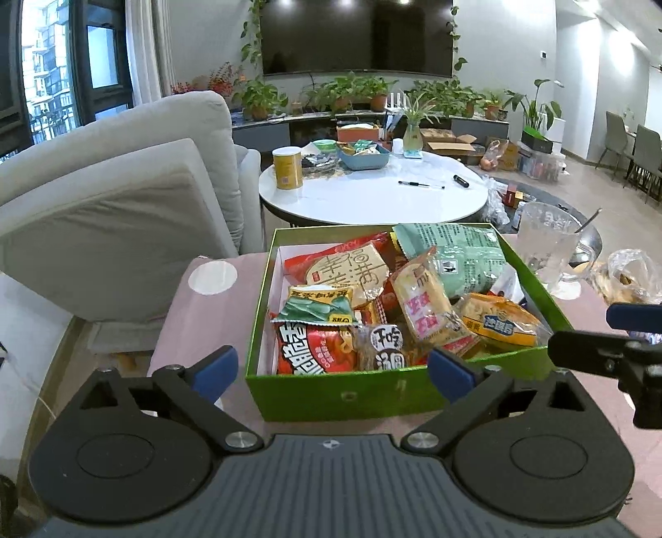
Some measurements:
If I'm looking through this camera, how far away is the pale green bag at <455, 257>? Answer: 285 millimeters or so.
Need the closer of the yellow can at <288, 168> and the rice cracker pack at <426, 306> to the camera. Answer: The nearer one is the rice cracker pack.
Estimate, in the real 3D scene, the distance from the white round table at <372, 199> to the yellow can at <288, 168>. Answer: Around 268 millimeters.
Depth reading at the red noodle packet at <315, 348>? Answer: About 253 millimeters.
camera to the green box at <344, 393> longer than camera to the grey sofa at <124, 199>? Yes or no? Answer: no
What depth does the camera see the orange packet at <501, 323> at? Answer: 227 millimeters from the camera.
